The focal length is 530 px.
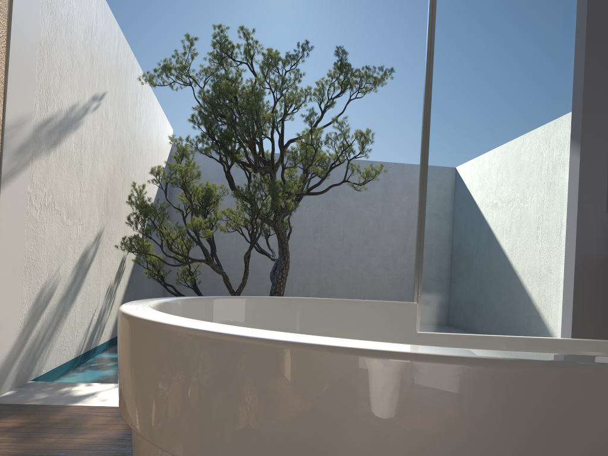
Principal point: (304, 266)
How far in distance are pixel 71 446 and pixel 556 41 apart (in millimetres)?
3362

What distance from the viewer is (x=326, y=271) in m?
8.89

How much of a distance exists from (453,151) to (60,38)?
8.77ft

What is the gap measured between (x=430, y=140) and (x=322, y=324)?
210 centimetres

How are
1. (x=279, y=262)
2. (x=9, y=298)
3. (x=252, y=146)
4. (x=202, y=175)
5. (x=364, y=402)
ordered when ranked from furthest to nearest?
(x=202, y=175) → (x=279, y=262) → (x=252, y=146) → (x=9, y=298) → (x=364, y=402)

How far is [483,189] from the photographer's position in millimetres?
3063

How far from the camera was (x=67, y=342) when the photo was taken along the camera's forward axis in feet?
13.1

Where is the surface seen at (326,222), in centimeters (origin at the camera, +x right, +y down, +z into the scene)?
(39, -74, 889)

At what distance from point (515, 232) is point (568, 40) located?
120 cm

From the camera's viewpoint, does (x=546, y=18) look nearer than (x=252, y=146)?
Yes

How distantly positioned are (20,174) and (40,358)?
4.04 feet

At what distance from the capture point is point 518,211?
10.1 ft

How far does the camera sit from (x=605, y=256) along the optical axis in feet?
9.91

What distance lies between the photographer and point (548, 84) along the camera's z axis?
3.11 metres

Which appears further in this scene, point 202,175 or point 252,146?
point 202,175

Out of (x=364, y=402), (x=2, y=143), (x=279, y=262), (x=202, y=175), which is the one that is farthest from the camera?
(x=202, y=175)

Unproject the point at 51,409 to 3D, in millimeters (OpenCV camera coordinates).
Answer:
(-1291, 735, 2684)

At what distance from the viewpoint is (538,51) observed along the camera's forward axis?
10.2ft

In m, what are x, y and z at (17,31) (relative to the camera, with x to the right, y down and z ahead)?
(-1.56, -1.28, 2.85)

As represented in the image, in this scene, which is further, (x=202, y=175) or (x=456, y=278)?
(x=202, y=175)

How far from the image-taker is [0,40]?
2.68 meters

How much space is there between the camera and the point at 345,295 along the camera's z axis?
29.3ft

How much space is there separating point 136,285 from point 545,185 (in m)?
4.86
